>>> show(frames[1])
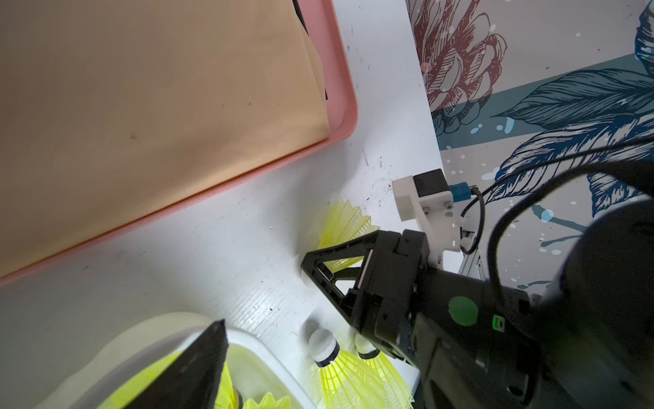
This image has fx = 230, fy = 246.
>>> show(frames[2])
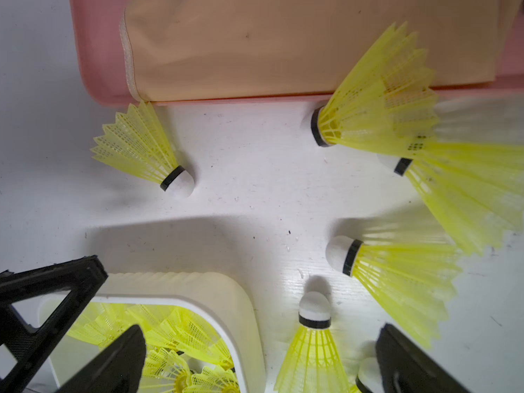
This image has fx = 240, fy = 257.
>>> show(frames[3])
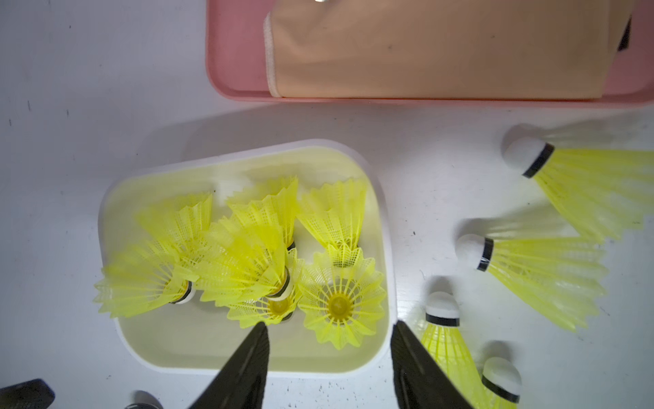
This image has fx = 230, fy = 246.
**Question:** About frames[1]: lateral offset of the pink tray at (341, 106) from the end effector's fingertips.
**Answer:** right: 2.0cm

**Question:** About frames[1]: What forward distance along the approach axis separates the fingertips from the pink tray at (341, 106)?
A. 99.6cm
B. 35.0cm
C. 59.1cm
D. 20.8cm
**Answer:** D

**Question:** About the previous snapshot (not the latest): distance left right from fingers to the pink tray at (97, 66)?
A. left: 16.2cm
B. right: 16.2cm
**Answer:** A

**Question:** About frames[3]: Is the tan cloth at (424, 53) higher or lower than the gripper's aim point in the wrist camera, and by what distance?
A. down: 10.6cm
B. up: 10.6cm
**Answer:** B

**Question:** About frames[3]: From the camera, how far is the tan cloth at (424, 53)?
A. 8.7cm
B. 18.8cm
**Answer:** B

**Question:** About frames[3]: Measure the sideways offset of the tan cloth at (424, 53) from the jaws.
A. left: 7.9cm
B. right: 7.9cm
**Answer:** B

